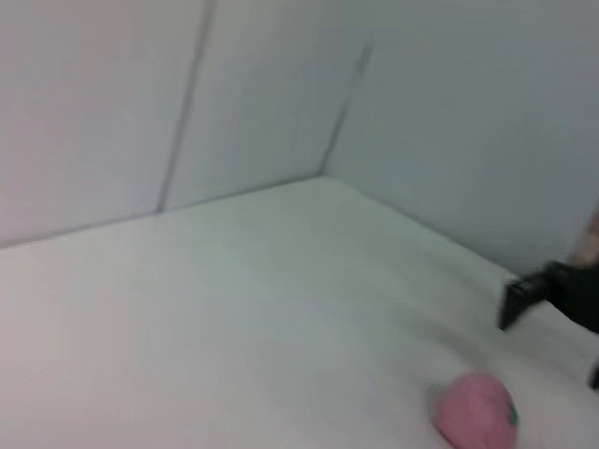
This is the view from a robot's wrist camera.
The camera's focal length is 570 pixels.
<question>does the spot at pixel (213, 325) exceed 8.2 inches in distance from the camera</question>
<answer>Yes</answer>
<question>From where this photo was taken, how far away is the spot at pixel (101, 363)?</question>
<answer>It's about 14.8 inches away.</answer>
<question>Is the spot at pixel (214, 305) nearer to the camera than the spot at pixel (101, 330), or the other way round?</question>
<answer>Looks like the spot at pixel (101, 330).</answer>
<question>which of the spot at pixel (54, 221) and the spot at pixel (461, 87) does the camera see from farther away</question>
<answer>The spot at pixel (461, 87) lies farther out.</answer>
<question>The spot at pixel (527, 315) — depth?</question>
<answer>The depth is 27.2 inches.</answer>
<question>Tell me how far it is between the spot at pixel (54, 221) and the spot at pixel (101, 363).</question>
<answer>They're about 6.1 inches apart.</answer>
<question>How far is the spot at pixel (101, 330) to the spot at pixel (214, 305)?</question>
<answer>Roughly 4.0 inches in a straight line.</answer>
